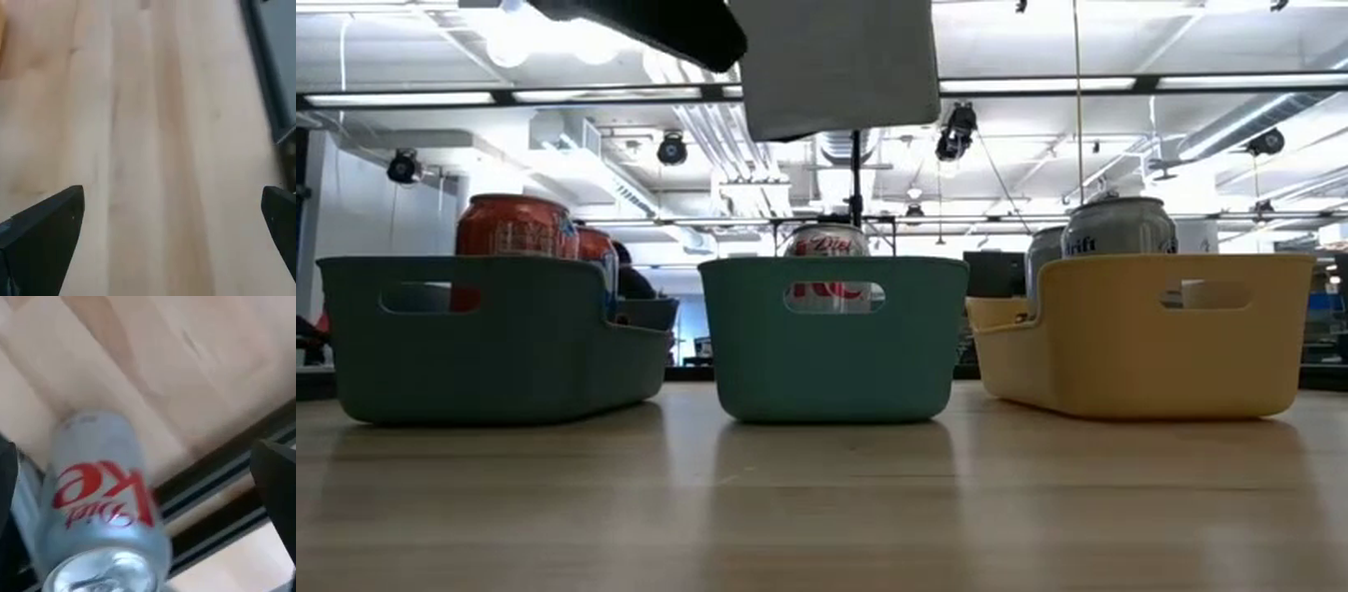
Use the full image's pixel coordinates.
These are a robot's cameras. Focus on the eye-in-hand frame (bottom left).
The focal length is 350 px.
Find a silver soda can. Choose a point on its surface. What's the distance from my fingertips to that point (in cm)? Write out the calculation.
Where the fingertips would meet: at (147, 461), depth ≈ 10.9 cm
Silver soda can: at (95, 505), depth ≈ 15.8 cm
Forward = object depth - fingertip depth = 15.8 - 10.9 = 4.9 cm
Right of the fingertips ≈ -1.9 cm
Down from the fingertips ≈ 2.8 cm
Distance = √(forward² + right² + down²) = √(4.9² + (-1.9)² + 2.8²) = 6.0 cm
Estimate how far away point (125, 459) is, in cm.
19.5
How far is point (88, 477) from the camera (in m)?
0.175
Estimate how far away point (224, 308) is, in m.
0.227
